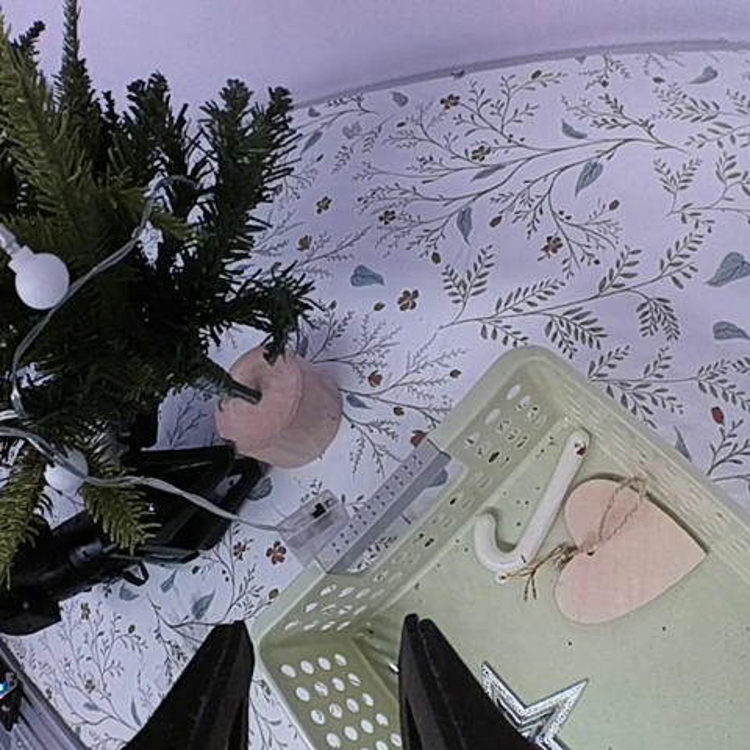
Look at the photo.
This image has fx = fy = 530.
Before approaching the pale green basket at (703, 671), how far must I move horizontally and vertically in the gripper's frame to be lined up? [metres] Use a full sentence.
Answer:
To line the gripper up with the pale green basket at (703, 671) in its own frame, it should move 0.190 metres right and 0.124 metres down.
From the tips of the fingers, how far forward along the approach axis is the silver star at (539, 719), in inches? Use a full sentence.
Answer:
In the gripper's forward direction, the gap from the tips to the silver star at (539, 719) measures 2.4 inches.
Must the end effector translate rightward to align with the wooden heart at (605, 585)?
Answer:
Yes.
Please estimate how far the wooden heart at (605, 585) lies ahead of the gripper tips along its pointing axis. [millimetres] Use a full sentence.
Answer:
Depth-wise, along the approach, the wooden heart at (605, 585) lies in front of the fingers by 96 millimetres.
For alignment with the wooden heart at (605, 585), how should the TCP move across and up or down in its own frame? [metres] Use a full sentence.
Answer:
In the gripper frame, pointing the fingers straight at the wooden heart at (605, 585) calls for a shift of 0.145 metres right and 0.105 metres down.
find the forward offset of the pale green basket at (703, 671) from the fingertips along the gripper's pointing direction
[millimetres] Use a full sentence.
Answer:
The forward offset of the pale green basket at (703, 671) from the gripper's fingertips along the gripper's pointing direction is 41 millimetres.
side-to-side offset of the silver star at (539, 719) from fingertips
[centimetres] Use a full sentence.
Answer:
The TCP must translate sideways to align with the silver star at (539, 719), by 11.7 centimetres right.
